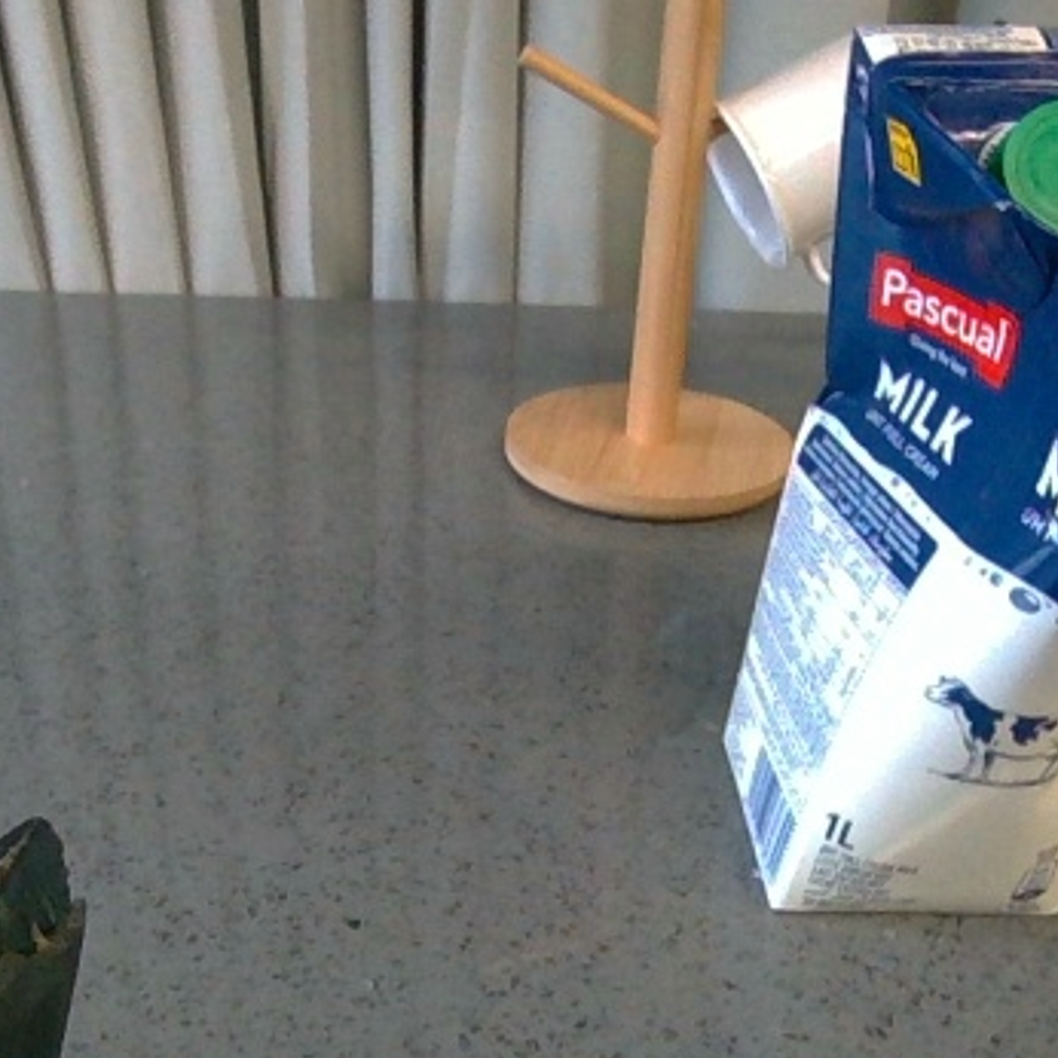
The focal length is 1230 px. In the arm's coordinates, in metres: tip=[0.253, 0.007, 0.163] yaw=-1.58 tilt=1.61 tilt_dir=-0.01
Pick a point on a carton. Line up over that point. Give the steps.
Carton: at (915, 717)
Going straight down, the gripper lands: below the image
Gap right in the image: about 0.094 m
Gap up in the image: about 0.138 m
Image right, in the arm's axes = (cos(yaw), sin(yaw)) = (cos(-1.58), sin(-1.58)) = (-0.009, -1.000)
Image up, in the arm's axes = (-sin(yaw), cos(yaw)) = (1.000, -0.009)
Move = gap right * image right + gap up * image up = 0.094 * (-0.009, -1.000) + 0.138 * (1.000, -0.009) = (0.137, -0.095) m
Goal = tip + move = (0.253, 0.007) + (0.137, -0.095) = (0.390, -0.088) m
Length of the move = sqrt(0.137^2 + (-0.095)^2) = 0.167 m
Lined up before moving (within 0.02 m)? 0.167 >= 0.02, so no
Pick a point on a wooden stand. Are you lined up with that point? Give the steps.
Wooden stand: at (637, 447)
Going straight down, the gripper lands: below the image
Gap right in the image: about 0.075 m
Gap up in the image: about 0.411 m
Image right, in the arm's axes = (cos(yaw), sin(yaw)) = (cos(-1.58), sin(-1.58)) = (-0.009, -1.000)
Image up, in the arm's axes = (-sin(yaw), cos(yaw)) = (1.000, -0.009)
Move = gap right * image right + gap up * image up = 0.075 * (-0.009, -1.000) + 0.411 * (1.000, -0.009) = (0.410, -0.079) m
Goal = tip + move = (0.253, 0.007) + (0.410, -0.079) = (0.663, -0.072) m
Length of the move = sqrt(0.410^2 + (-0.079)^2) = 0.418 m
Lined up (within 0.02 m)? 0.418 >= 0.02, so no
